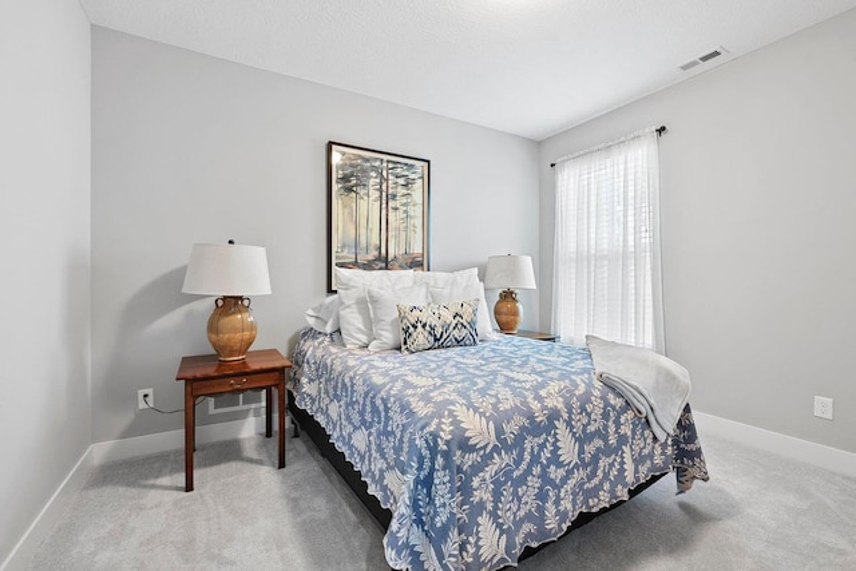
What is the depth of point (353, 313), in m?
2.498
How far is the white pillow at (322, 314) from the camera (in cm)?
272.3
